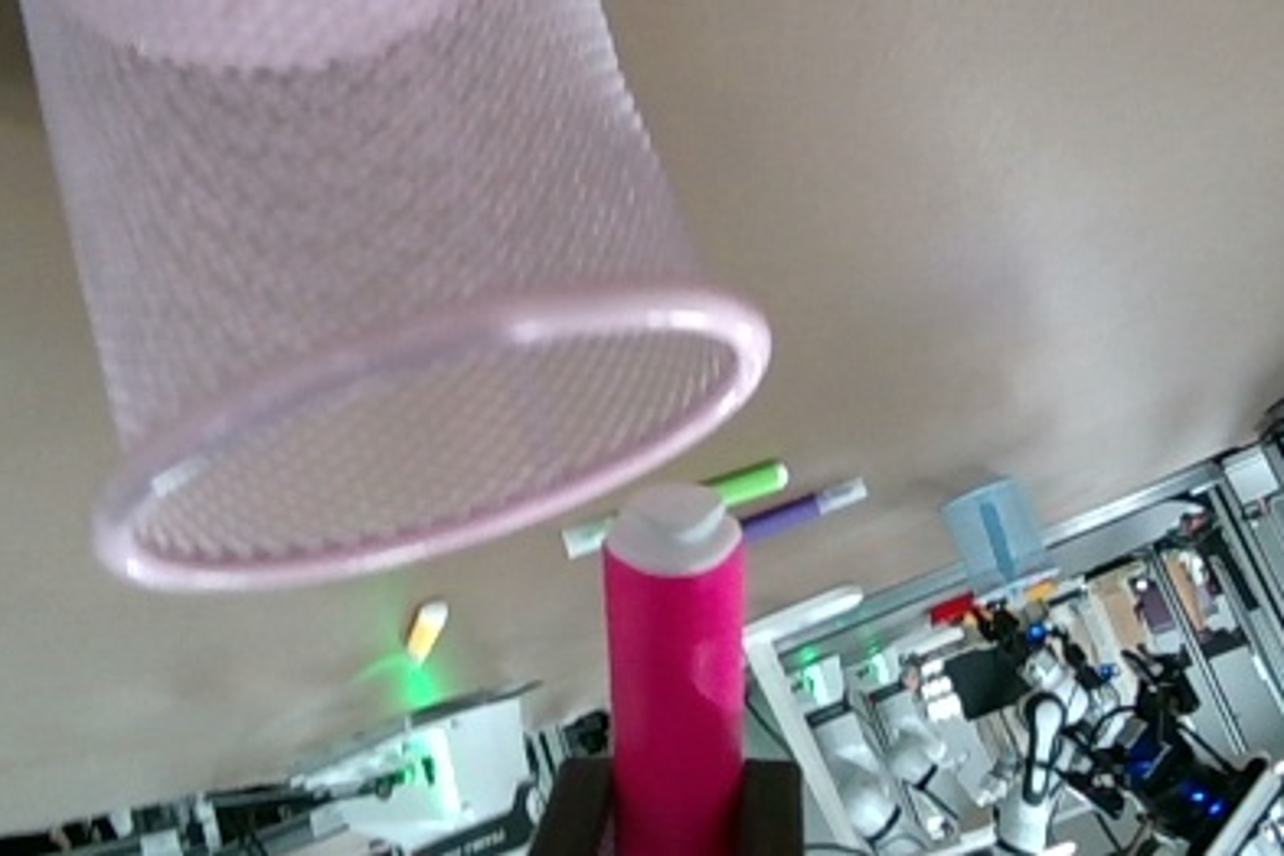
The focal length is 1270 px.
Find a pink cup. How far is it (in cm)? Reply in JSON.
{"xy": [338, 112], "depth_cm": 13.7}
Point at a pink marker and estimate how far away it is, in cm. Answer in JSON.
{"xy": [671, 802], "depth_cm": 14.4}
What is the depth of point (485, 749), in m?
1.283
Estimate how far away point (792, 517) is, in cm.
89.3
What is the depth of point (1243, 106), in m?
0.455
